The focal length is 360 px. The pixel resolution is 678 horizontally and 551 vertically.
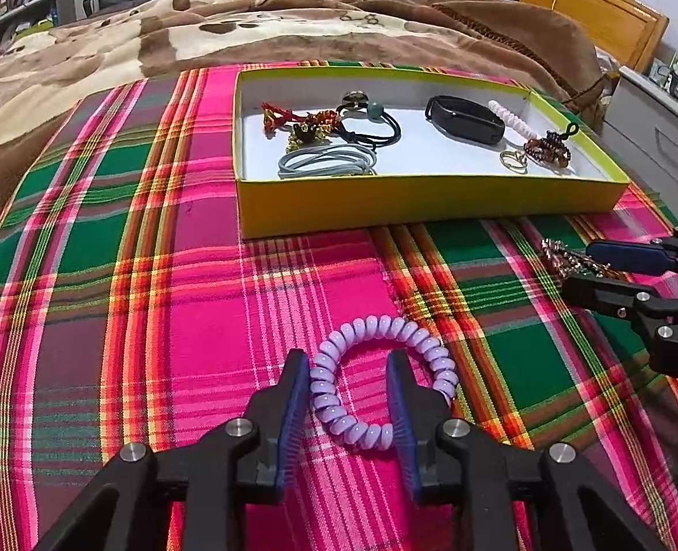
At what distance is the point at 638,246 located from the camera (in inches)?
5.91

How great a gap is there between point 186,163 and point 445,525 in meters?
0.229

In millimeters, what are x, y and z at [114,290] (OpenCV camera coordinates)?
(-103, 7, 139)

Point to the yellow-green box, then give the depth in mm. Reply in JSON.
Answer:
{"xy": [413, 205], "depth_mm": 172}

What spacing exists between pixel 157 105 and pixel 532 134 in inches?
12.68

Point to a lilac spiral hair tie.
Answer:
[384, 329]

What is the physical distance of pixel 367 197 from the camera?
16.1 cm

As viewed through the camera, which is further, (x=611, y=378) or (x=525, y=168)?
(x=525, y=168)

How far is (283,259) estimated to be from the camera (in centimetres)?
16.0

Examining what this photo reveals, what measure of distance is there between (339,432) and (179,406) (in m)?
0.058

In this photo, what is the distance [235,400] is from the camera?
118 millimetres

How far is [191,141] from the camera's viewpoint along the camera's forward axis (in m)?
0.218

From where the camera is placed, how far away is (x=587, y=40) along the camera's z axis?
0.582 metres

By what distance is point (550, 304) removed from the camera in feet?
0.521

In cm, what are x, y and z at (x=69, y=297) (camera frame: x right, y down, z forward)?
(-12.8, 1.1, 13.2)

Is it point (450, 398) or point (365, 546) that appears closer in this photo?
point (365, 546)

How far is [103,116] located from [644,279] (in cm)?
44.9

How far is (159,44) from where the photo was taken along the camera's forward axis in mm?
526

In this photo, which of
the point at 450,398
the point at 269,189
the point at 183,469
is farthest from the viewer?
the point at 269,189
